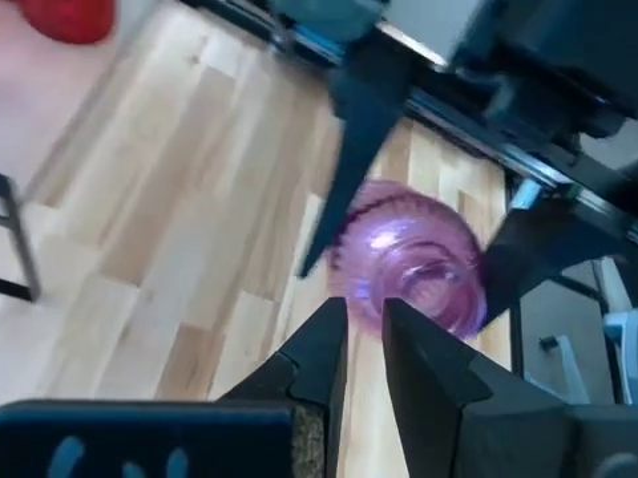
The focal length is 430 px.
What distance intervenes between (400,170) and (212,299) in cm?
32.4

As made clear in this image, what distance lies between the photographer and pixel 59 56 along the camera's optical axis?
0.944 ft

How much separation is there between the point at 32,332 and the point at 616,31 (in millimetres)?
405

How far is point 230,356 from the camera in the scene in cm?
40.3

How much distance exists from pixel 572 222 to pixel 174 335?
1.115ft

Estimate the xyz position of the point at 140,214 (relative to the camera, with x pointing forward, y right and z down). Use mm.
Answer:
(421, -173, -24)

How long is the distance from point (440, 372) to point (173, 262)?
38.2 centimetres

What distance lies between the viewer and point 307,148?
54.5 centimetres

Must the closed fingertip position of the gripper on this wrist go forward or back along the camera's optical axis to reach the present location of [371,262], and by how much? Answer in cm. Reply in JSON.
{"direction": "forward", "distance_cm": 4.2}

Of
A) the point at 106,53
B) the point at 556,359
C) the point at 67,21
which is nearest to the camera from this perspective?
the point at 67,21

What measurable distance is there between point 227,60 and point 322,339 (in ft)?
1.77

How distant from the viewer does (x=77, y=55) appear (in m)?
0.29

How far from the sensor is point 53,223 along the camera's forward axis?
0.38 m

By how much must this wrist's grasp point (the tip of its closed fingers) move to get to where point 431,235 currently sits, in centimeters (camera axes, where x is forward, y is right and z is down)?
(4.2, 2.6, -2.1)

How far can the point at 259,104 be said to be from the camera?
1.770ft

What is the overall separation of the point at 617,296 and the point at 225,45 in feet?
7.57

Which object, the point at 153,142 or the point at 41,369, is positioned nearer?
the point at 41,369

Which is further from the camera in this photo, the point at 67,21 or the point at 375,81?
the point at 67,21

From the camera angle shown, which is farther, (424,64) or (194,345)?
(194,345)

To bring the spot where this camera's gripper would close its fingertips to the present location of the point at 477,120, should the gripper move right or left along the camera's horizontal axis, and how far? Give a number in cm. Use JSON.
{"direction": "right", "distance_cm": 4.4}

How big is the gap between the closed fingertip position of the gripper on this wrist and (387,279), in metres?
0.04

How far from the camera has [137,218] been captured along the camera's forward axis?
1.370 feet

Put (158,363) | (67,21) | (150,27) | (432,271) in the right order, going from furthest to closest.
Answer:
(150,27) → (158,363) → (67,21) → (432,271)

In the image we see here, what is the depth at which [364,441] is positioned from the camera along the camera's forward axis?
424 millimetres

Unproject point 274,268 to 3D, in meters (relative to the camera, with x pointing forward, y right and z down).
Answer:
(0.458, -0.047, 0.032)

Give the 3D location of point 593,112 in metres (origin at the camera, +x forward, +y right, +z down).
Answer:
(0.134, 0.087, -0.040)

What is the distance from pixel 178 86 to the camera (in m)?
0.50
